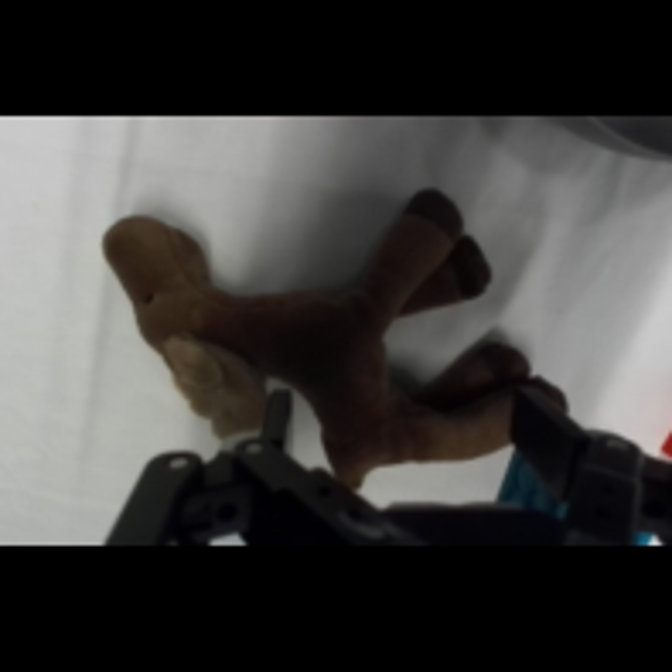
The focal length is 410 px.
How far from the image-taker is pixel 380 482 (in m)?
0.270

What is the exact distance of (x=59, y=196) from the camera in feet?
0.706

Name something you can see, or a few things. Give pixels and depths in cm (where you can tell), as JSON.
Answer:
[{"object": "grey bowl", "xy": [649, 131]}, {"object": "deer", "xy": [312, 332], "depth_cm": 18.4}]

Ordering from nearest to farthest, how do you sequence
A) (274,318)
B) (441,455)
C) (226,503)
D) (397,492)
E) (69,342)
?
1. (226,503)
2. (274,318)
3. (441,455)
4. (69,342)
5. (397,492)

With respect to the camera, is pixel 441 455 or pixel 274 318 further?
pixel 441 455

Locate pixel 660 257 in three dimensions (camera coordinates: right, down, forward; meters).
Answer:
(0.181, -0.044, 0.234)

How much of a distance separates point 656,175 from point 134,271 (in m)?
0.270

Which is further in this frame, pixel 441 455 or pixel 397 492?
pixel 397 492

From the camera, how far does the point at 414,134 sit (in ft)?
0.694

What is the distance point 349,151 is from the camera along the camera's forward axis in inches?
8.38

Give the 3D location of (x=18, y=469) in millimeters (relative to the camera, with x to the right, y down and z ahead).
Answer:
(-203, 86, 261)

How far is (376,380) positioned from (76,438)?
197 mm

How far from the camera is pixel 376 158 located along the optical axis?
0.214m

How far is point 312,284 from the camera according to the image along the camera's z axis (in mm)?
232

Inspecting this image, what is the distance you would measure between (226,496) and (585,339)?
23.1 centimetres

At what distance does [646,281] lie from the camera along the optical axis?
237mm

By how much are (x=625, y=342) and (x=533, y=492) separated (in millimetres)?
104

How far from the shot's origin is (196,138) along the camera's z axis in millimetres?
209
